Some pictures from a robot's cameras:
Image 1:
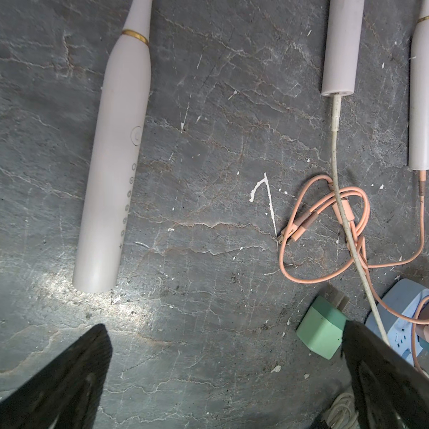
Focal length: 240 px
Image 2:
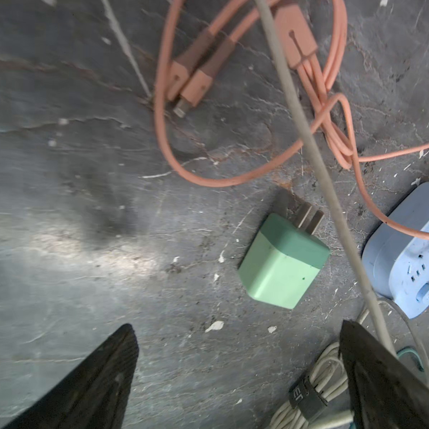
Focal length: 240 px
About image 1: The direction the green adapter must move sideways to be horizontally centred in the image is left.
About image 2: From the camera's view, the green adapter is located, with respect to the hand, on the right.
